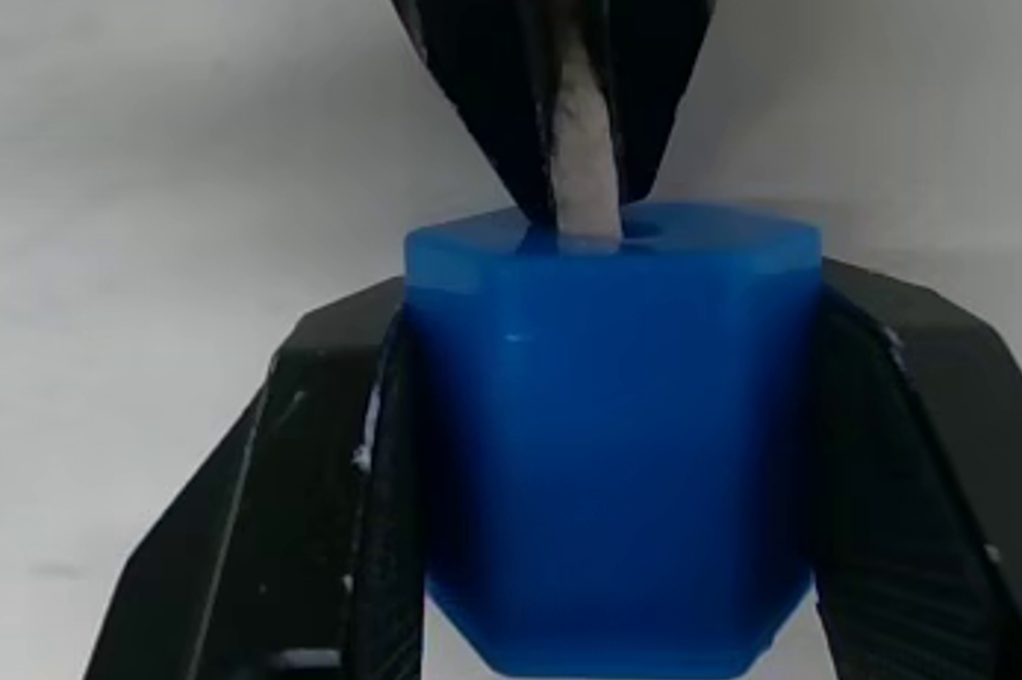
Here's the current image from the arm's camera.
In reality, the dark blue block is 2.6 centimetres wide.
